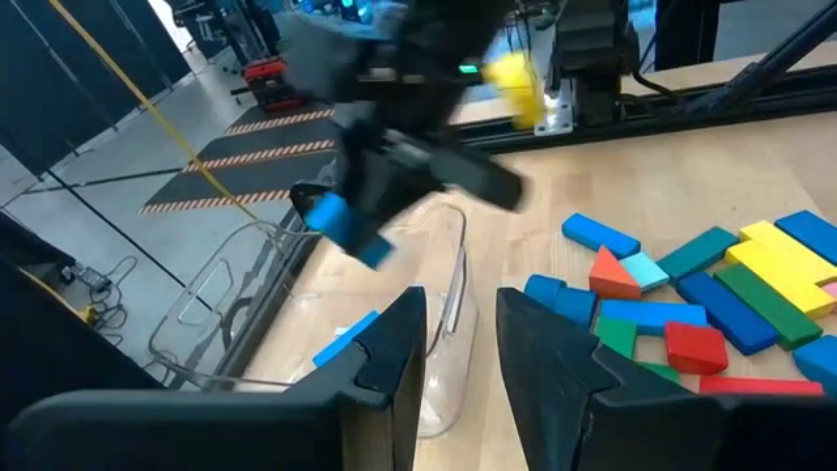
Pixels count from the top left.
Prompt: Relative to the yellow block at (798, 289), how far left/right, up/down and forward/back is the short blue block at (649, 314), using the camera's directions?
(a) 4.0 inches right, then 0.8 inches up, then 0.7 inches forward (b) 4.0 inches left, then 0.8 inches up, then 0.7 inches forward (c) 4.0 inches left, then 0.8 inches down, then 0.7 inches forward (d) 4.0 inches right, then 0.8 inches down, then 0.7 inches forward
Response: c

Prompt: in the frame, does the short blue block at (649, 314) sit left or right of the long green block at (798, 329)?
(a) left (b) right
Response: a

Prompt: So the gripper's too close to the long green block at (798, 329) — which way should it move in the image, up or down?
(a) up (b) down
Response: a

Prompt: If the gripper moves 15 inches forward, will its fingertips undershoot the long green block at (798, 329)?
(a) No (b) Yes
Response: a

